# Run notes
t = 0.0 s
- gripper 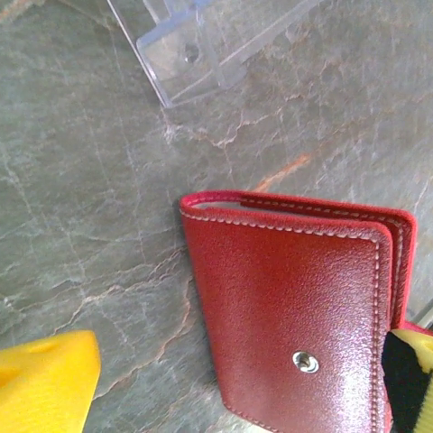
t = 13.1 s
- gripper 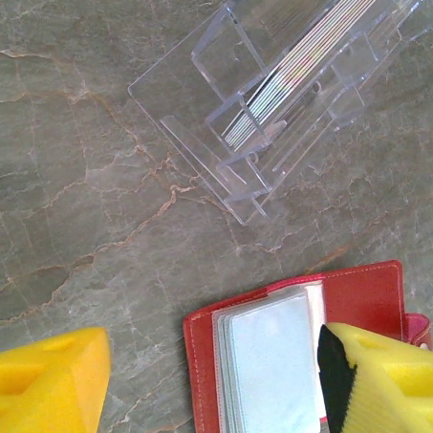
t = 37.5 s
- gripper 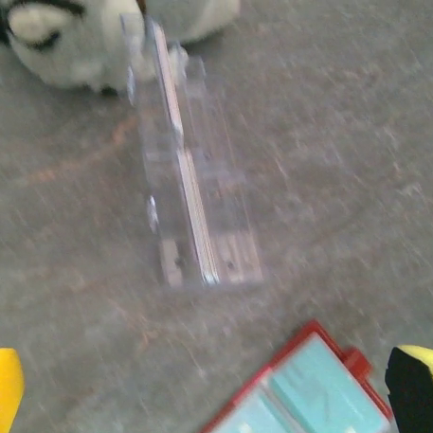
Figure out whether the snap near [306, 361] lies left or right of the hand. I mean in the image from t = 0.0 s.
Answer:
right
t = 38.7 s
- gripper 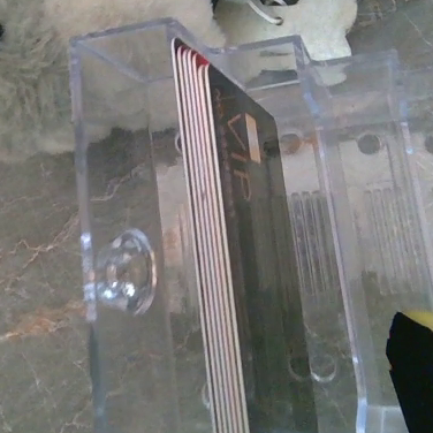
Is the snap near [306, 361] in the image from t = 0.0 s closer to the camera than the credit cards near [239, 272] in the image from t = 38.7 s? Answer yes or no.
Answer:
no
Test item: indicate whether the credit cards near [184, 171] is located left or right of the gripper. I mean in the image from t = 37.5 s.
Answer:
left
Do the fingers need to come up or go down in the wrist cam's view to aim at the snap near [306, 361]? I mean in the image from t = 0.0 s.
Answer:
down
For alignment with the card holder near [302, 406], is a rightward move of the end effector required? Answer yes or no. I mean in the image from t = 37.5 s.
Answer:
yes
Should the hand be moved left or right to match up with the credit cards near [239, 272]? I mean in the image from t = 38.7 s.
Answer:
right
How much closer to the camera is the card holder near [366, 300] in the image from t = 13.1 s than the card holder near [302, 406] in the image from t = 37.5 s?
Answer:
0.043 m
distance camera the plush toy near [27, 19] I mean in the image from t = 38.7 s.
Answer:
0.113 m
